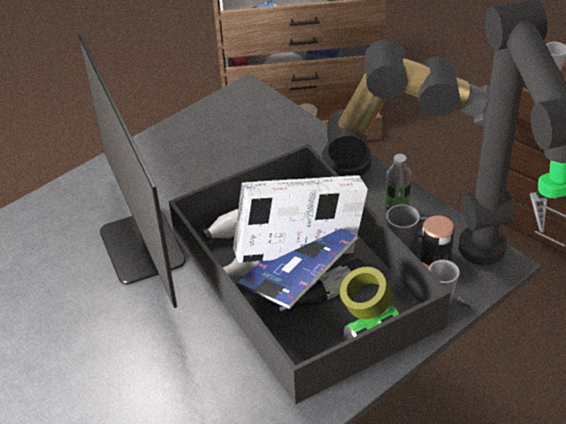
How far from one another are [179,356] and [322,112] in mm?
2154

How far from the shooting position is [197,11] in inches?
189.69

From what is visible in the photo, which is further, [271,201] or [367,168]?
[367,168]

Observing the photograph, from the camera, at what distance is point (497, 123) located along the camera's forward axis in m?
2.082

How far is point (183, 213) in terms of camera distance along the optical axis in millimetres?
2428

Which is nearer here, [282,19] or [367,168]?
[367,168]

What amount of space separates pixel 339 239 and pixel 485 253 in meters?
0.371

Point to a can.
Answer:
(437, 239)

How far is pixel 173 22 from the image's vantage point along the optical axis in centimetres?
475.3

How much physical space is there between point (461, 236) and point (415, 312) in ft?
1.127

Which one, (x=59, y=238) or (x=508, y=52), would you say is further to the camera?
(x=59, y=238)

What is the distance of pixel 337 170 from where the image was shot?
2.580 m

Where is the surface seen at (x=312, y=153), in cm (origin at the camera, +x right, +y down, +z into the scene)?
(7.6, -15.0, 249.9)

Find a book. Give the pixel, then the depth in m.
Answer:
(297, 268), 2.213 m

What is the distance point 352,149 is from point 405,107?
5.688ft

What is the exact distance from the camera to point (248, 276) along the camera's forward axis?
2250mm

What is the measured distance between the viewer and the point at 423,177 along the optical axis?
153.12 inches

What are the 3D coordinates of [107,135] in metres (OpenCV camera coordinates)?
(-0.429, -0.187, 2.390)

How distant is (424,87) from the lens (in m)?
2.370
